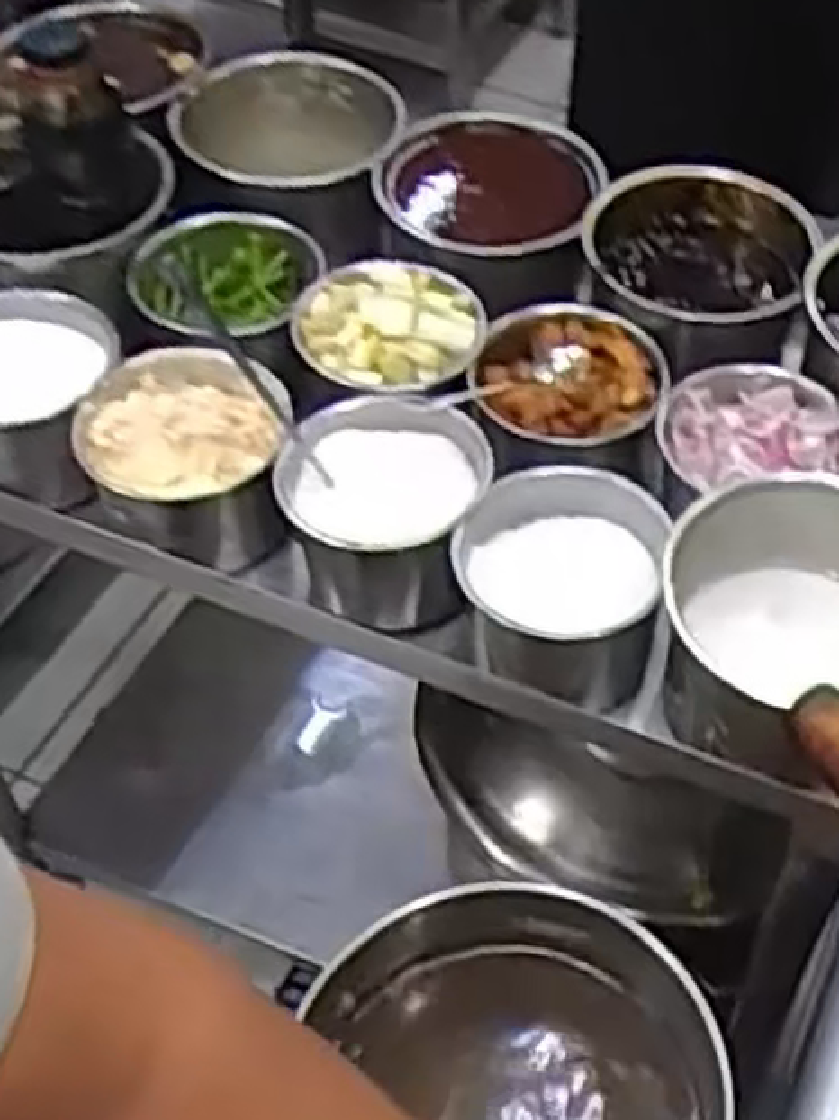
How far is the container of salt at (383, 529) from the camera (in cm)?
83.2
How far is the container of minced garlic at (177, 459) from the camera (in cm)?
85.0
